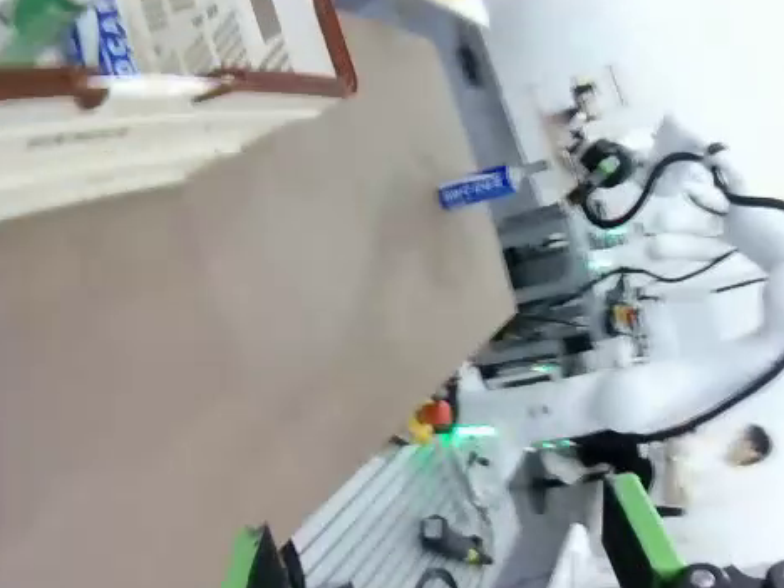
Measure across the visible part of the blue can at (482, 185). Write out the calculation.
Real span ~ 12.9 cm
Opposite edges: (440, 198), (512, 177)
Span in pixels = sqrt((512 - 440)**2 + (198 - 177)**2) = 75 px
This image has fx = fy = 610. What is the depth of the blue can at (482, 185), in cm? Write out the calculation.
Depth = focal length * real span / span in pixels = 610 * 12.9 / 75 = 104.9 cm
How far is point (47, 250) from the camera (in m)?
0.391
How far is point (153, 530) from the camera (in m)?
0.424
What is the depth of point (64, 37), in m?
0.401
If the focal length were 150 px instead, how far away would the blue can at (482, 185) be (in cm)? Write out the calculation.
Depth = focal length * real span / span in pixels = 150 * 12.9 / 75 = 25.8 cm
